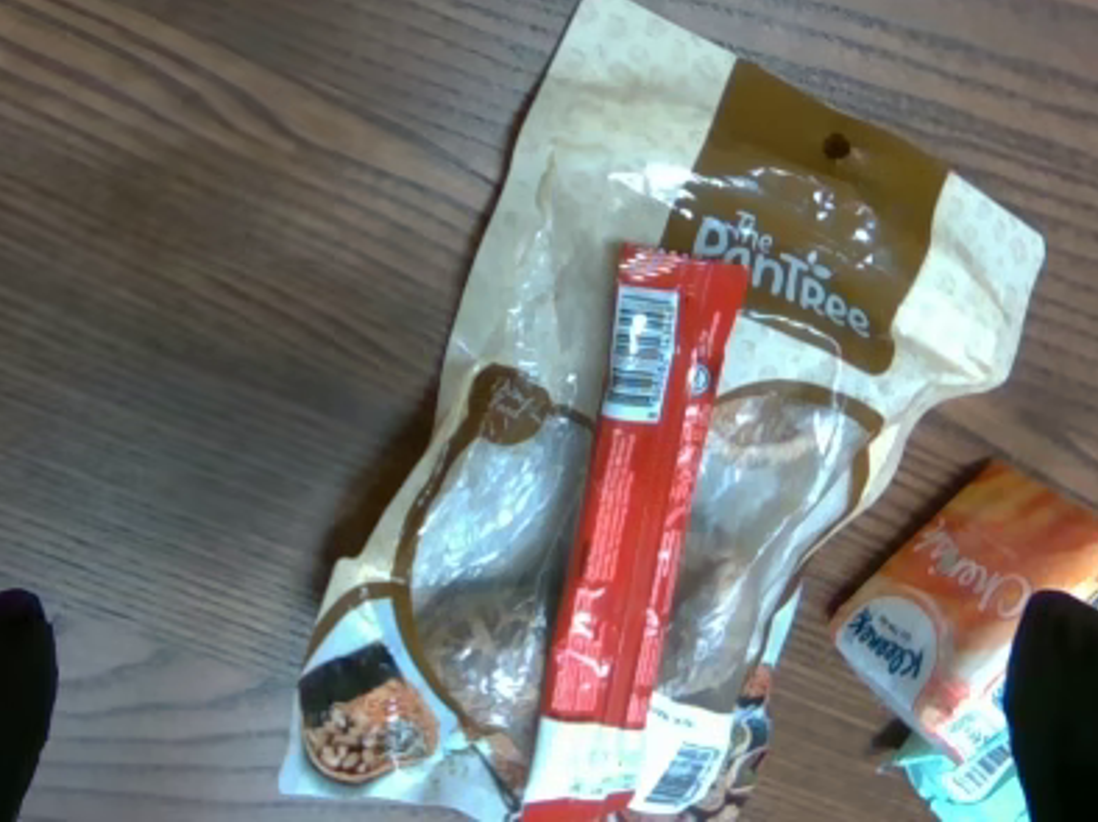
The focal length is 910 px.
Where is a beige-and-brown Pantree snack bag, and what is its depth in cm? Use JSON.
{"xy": [684, 157], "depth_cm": 23.0}
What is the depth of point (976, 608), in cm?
24.4
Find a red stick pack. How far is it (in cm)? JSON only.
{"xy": [675, 310], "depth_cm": 22.1}
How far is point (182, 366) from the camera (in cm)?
24.2
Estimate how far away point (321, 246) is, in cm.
24.0
